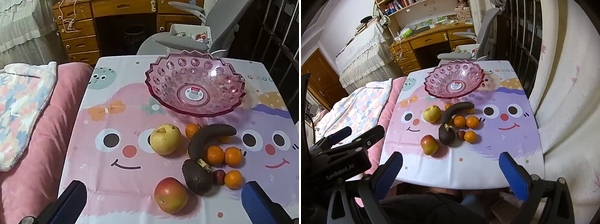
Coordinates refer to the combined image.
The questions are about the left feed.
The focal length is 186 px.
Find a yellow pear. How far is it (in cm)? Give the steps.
Position in the image: (165, 139)
Endpoints: (153, 150), (178, 128)
Size in the image = sqrt((178 - 153)^2 + (150 - 128)^2) = 33 px
Physical size ≈ 7.1 cm
Depth = focal length * physical size / size in the image = 186 * 7.1 / 33 = 40.0 cm
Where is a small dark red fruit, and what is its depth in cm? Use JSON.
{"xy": [219, 176], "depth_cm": 37.2}
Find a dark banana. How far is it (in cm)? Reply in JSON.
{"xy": [211, 137], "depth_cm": 40.2}
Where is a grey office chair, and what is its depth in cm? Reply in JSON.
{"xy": [226, 13], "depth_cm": 69.0}
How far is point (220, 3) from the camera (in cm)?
82.2
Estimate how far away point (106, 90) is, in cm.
54.9
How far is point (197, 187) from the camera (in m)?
0.343
